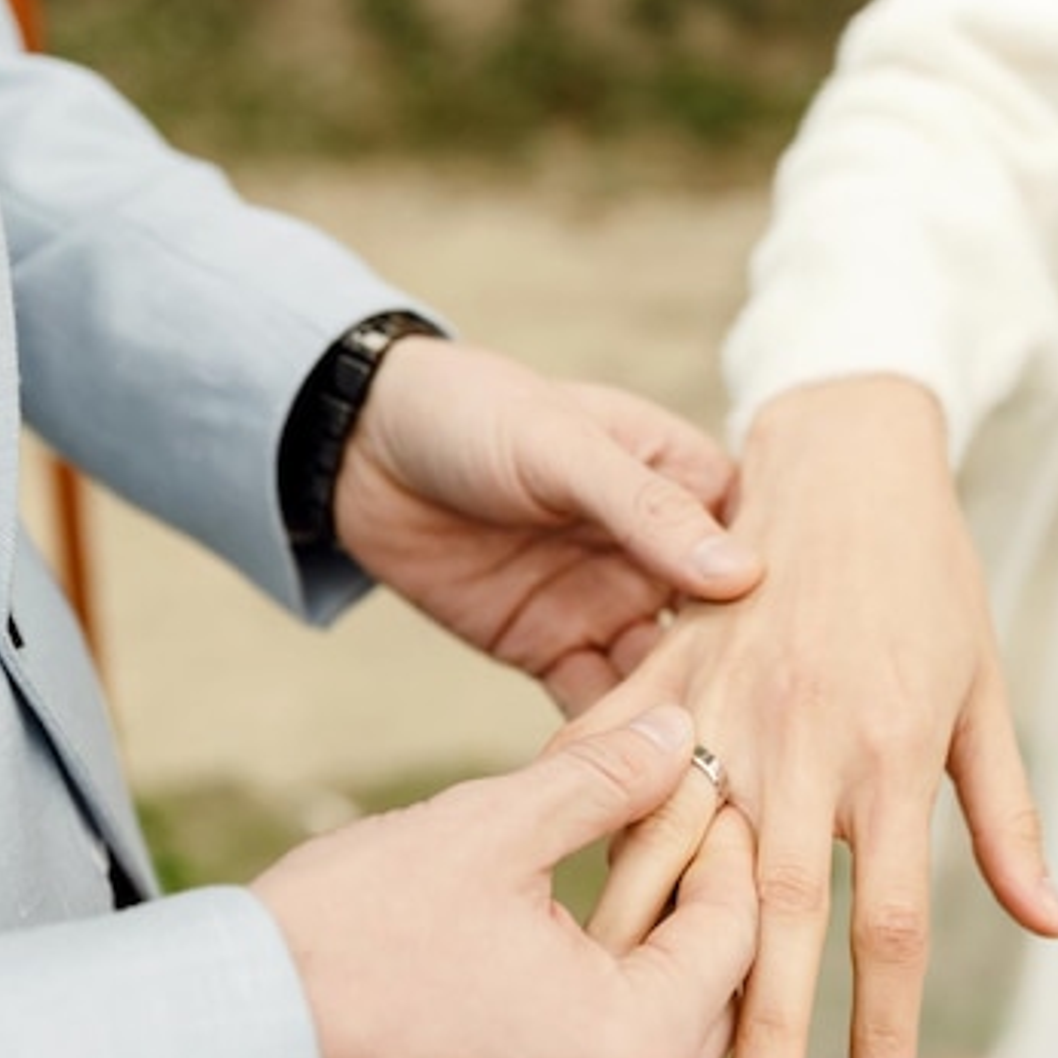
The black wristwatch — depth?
Estimated at 76.7 cm.
